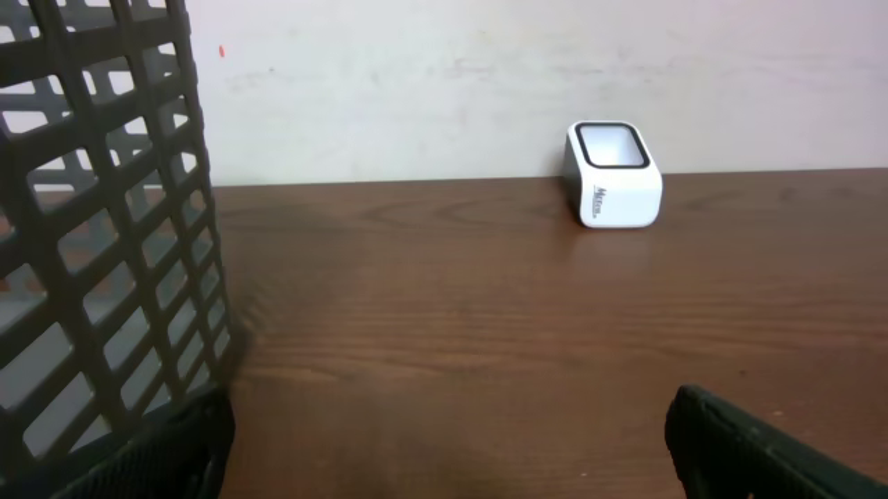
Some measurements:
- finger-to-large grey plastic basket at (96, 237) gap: 153 millimeters
